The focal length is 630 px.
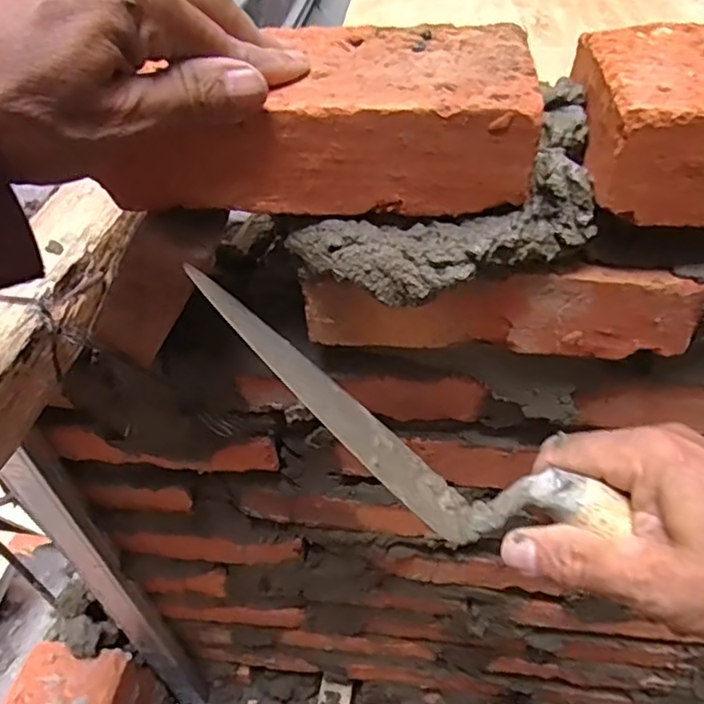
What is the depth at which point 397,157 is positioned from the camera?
9.94 inches

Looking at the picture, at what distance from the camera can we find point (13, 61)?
0.600 feet

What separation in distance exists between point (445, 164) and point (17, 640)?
2.480 ft

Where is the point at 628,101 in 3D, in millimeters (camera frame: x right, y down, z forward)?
(103, -94, 235)

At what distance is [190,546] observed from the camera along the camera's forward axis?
51.9cm

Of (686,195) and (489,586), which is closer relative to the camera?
(686,195)

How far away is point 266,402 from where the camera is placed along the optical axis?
15.06 inches

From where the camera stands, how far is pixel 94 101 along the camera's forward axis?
0.654 ft

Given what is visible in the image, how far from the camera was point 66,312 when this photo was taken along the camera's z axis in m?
0.335

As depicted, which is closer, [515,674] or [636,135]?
[636,135]

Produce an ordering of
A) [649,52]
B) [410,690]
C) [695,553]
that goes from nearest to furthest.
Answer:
[695,553]
[649,52]
[410,690]

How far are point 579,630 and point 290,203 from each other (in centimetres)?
47.6

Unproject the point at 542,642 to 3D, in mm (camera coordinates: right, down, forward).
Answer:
(177, 269, 584)

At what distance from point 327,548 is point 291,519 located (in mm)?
50

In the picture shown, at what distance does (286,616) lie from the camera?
616 millimetres

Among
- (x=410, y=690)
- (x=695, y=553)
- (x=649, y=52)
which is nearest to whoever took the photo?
(x=695, y=553)

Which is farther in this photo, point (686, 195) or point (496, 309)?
point (496, 309)

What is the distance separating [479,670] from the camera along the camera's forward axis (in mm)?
659

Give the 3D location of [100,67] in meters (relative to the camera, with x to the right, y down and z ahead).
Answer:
(-0.078, -0.089, 0.196)

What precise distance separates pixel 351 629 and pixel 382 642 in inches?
1.96

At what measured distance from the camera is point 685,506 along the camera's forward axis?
0.779 feet

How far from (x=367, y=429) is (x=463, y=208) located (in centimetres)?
10.3

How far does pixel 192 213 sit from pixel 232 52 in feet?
0.249
